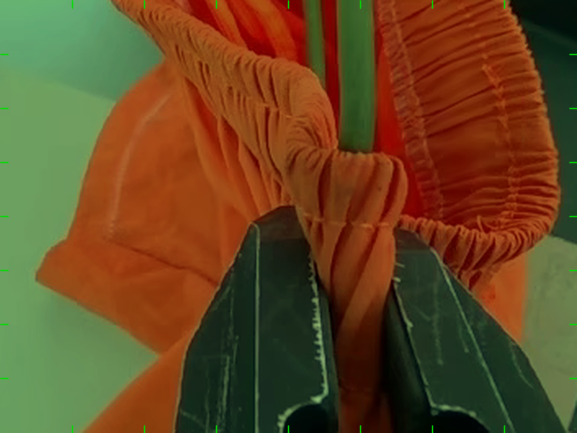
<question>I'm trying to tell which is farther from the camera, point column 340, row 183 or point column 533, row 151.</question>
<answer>point column 533, row 151</answer>
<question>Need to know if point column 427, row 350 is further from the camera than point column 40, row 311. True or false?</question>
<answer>false</answer>
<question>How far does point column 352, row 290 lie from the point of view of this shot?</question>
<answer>7.1 cm</answer>
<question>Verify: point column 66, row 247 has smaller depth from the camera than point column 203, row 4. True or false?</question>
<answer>false</answer>
